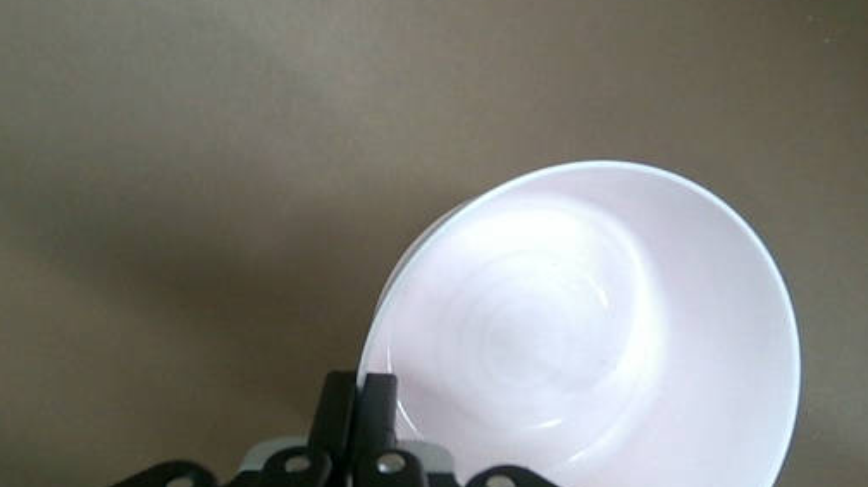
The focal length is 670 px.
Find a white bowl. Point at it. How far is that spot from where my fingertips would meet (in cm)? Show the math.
Where the fingertips would meet: at (359, 412), depth ≈ 16.4 cm
White bowl: at (586, 329), depth ≈ 20.5 cm
Ahead = object depth - fingertip depth = 20.5 - 16.4 = 4.1 cm
Right of the fingertips ≈ 6.7 cm
Down from the fingertips ≈ -1.0 cm
Total distance = sqrt(ahead^2 + right^2 + down^2) = sqrt(4.1^2 + 6.7^2 + (-1.0)^2) = 7.9 cm
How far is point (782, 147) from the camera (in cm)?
31.9
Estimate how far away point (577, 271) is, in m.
0.20
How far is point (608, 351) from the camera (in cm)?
20.5
